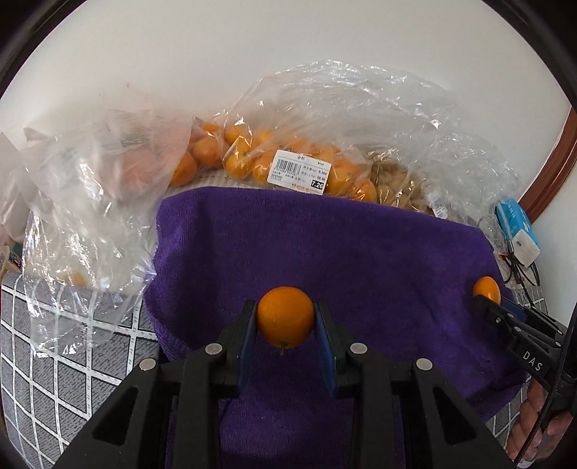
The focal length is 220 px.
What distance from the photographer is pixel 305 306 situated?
10.5 cm

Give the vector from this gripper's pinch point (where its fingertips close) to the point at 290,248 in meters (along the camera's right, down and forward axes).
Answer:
(0.005, -0.036, 0.043)

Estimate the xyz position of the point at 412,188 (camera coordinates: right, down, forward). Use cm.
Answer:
(14.3, -6.9, 21.0)

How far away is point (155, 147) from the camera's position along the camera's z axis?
16.1cm

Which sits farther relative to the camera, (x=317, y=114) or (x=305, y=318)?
(x=317, y=114)

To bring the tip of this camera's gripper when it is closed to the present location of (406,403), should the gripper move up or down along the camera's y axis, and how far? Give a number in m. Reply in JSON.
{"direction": "down", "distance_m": 0.019}

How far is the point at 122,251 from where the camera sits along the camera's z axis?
0.438 ft

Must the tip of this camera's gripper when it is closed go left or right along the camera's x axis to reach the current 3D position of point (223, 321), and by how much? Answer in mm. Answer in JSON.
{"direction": "left", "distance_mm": 40}

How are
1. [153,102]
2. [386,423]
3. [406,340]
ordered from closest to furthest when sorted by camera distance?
[386,423], [406,340], [153,102]

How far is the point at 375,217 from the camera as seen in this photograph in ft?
0.587

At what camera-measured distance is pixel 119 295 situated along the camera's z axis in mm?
127

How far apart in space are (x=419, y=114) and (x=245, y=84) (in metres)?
0.223

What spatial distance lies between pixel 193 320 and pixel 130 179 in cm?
12.4

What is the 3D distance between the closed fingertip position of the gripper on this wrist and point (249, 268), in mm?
44

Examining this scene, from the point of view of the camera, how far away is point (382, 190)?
0.749 ft

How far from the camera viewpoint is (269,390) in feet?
0.380

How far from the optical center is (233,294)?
147 mm

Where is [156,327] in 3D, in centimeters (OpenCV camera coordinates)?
(-6.7, 4.0, 9.6)

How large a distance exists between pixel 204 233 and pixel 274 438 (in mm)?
145

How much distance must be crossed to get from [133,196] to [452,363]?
30.6 cm

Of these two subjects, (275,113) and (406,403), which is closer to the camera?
(406,403)

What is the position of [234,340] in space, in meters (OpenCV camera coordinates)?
(-0.020, 0.036, 0.081)

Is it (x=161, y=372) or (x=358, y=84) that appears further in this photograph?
(x=358, y=84)

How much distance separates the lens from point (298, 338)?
0.327ft

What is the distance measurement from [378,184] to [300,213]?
0.409 ft

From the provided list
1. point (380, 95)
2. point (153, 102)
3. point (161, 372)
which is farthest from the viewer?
point (153, 102)

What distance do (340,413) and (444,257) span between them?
7.62 inches
